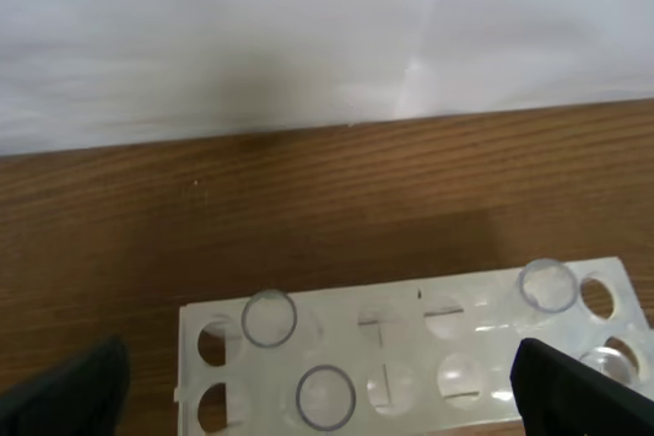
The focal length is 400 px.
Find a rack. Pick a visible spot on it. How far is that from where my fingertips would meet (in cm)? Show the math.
Where the fingertips would meet: pixel (319, 362), depth: about 9.7 cm
Rack: pixel (426, 350), depth: about 15.1 cm
Forward = object depth - fingertip depth = 15.1 - 9.7 = 5.4 cm
Right of the fingertips: about 4.1 cm
Down from the fingertips: about 1.5 cm
Distance = sqrt(forward^2 + right^2 + down^2) = sqrt(5.4^2 + 4.1^2 + 1.5^2) = 6.9 cm
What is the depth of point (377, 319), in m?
0.15
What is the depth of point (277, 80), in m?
0.26
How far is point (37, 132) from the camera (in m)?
0.27
